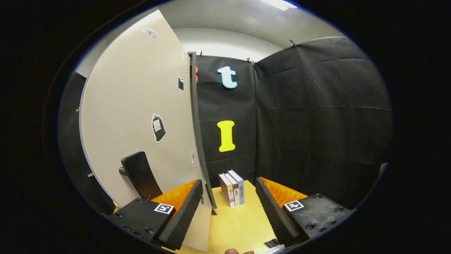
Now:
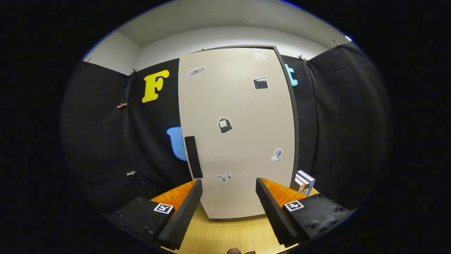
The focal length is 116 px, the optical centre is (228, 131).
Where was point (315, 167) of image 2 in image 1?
[258, 167]
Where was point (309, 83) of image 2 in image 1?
[252, 85]
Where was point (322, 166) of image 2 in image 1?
[265, 166]
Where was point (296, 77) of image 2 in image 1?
[236, 79]
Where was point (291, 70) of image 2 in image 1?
[233, 73]
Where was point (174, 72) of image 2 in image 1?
hidden
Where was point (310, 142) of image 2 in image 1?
[250, 144]
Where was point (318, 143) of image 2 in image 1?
[259, 145]
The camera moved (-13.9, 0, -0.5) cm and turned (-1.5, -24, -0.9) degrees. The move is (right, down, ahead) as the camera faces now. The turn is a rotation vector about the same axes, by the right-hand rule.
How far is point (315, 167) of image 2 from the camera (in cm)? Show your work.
Match in image 1: (258, 167)
Lens distortion: too large to triangulate
Depth by eye ≈ 70.8 cm
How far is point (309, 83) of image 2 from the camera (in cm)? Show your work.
Match in image 1: (252, 85)
Lens distortion: too large to triangulate
Depth by eye ≈ 66.6 cm
